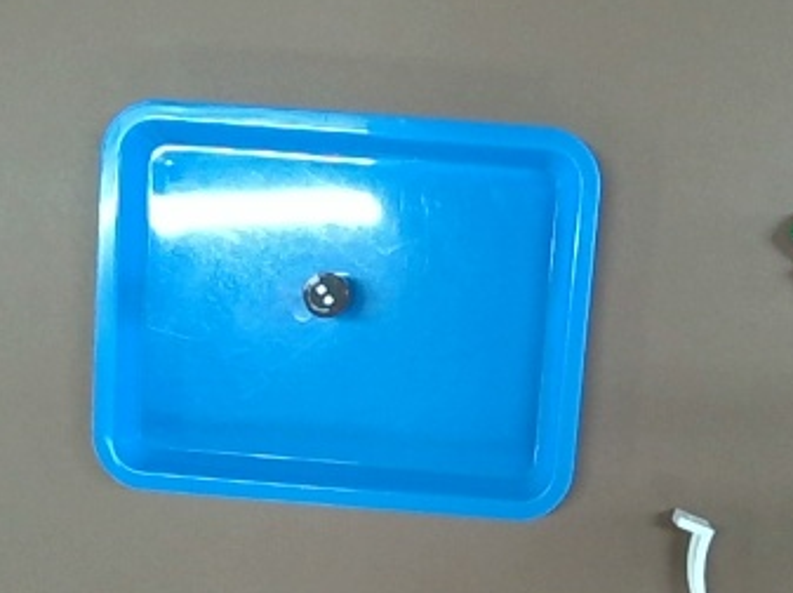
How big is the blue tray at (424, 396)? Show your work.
Actual span ≈ 33.4 cm
Edges: (97, 292), (587, 327)
Span in pixels = √((587 - 97)² + (327 - 292)²) = 491 px
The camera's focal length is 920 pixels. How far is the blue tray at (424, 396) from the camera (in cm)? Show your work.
Depth = focal length × actual span / span in pixels = 920 × 33.4 / 491 = 62.6 cm
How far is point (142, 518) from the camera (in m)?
0.667
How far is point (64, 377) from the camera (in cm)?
65.7
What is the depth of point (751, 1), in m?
0.612
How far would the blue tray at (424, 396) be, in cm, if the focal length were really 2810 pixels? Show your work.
Depth = focal length × actual span / span in pixels = 2810 × 33.4 / 491 = 191.1 cm
